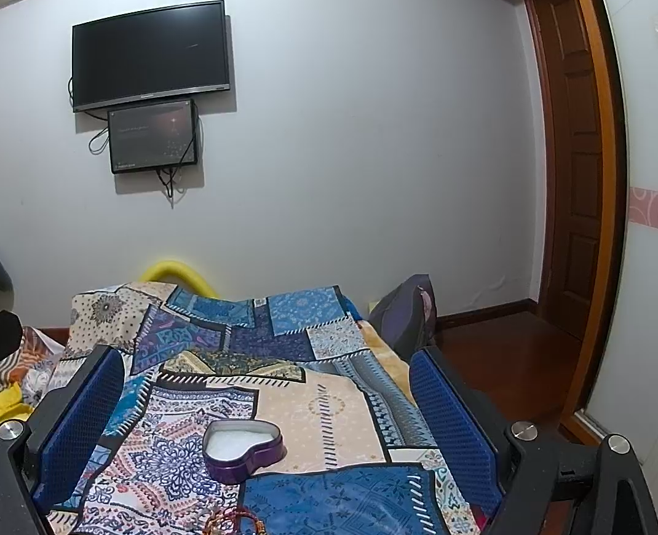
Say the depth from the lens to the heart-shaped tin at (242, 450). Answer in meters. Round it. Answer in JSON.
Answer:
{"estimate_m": 0.4}
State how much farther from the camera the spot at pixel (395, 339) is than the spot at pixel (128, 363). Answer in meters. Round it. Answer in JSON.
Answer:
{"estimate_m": 0.9}
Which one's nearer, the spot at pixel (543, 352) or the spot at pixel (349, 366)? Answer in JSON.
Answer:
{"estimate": "spot at pixel (349, 366)"}
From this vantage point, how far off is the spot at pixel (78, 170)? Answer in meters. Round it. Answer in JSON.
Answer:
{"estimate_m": 1.4}
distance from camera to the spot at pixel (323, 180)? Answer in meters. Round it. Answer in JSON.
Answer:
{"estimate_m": 1.7}
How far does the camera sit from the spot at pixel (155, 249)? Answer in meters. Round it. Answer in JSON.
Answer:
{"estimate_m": 1.6}
